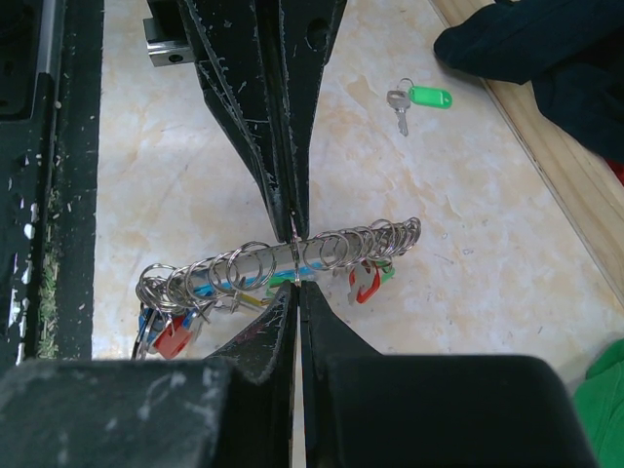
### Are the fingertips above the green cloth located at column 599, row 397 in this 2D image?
Yes.

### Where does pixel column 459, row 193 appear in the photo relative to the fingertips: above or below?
Above.

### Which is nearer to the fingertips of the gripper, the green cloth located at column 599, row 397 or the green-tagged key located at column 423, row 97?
The green cloth.

